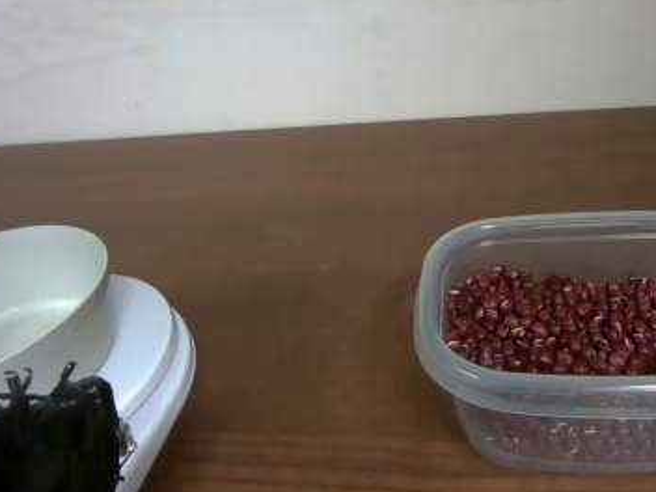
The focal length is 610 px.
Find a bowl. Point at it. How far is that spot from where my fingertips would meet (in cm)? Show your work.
Where the fingertips would meet: at (414, 415), depth ≈ 9.5 cm
Bowl: at (546, 423), depth ≈ 23.9 cm
Ahead = object depth - fingertip depth = 23.9 - 9.5 = 14.4 cm
Right of the fingertips ≈ 5.2 cm
Down from the fingertips ≈ 5.7 cm
Straight-line distance = sqrt(ahead^2 + right^2 + down^2) = sqrt(14.4^2 + 5.2^2 + 5.7^2) = 16.3 cm
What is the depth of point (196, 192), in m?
0.529
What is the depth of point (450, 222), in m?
0.455
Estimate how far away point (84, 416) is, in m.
0.086
